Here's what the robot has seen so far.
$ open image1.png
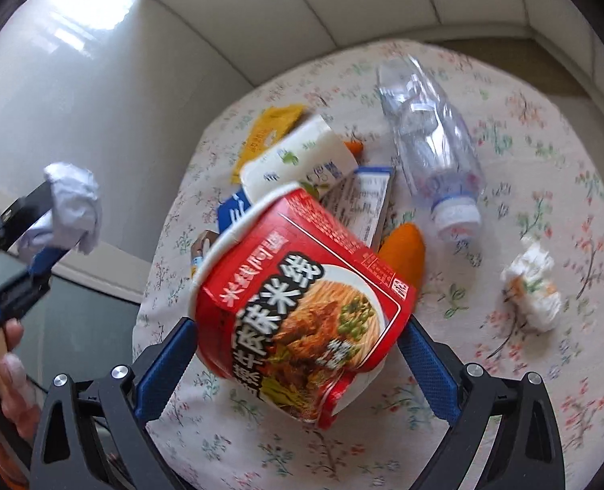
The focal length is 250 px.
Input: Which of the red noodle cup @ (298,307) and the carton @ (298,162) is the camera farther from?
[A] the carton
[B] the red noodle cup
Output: [A]
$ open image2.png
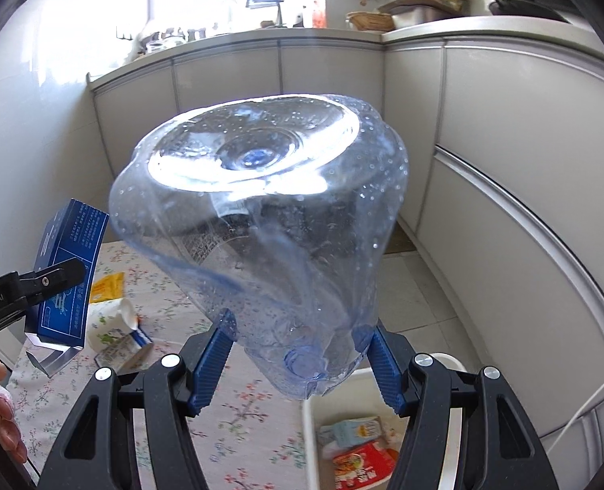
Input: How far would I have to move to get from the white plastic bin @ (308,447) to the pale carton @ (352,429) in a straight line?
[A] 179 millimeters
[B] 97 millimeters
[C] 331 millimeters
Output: [B]
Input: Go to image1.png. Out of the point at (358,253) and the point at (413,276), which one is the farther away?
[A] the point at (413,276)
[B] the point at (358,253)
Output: [A]
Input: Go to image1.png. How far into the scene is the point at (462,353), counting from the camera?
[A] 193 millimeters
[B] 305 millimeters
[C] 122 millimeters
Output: [C]
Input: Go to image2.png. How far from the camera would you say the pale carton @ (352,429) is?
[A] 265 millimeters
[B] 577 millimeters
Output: [A]
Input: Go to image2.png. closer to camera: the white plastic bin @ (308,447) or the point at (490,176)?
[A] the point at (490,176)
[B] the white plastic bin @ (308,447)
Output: [B]
